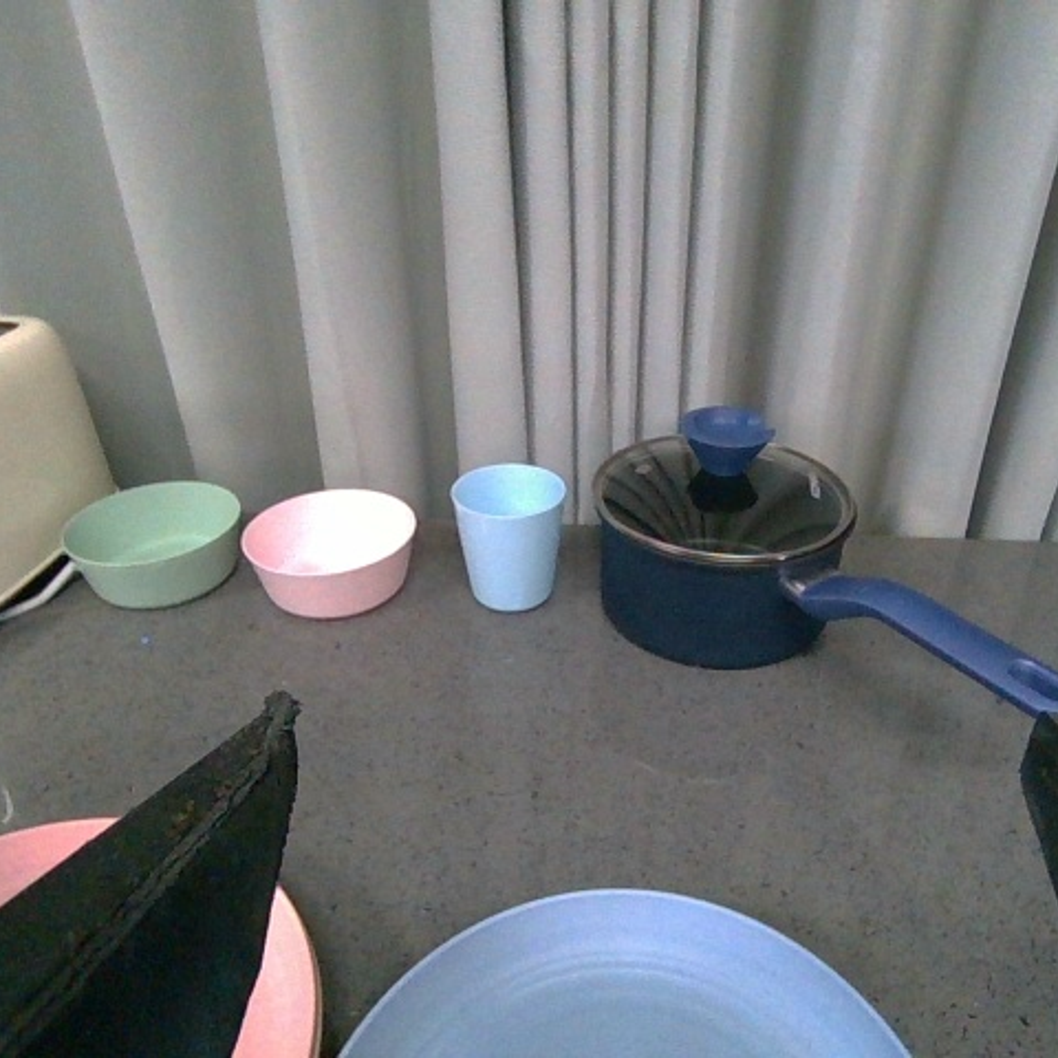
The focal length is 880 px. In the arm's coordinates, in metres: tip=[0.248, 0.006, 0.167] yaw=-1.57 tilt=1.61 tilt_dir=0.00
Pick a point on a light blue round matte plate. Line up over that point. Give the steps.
Light blue round matte plate: pixel (629, 979)
Going straight down, the gripper lands: below the image
Gap right in the image: about 0.003 m
Gap up in the image: about 0.156 m
Image right, in the arm's axes = (cos(yaw), sin(yaw)) = (cos(-1.57), sin(-1.57)) = (0.001, -1.000)
Image up, in the arm's axes = (-sin(yaw), cos(yaw)) = (1.000, 0.001)
Move = gap right * image right + gap up * image up = 0.003 * (0.001, -1.000) + 0.156 * (1.000, 0.001) = (0.156, -0.003) m
New position = tip + move = (0.248, 0.006) + (0.156, -0.003) = (0.404, 0.003) m
Distance to move = sqrt(0.156^2 + (-0.003)^2) = 0.156 m
Lined up already (within 0.02 m)? 0.156 >= 0.02, so no
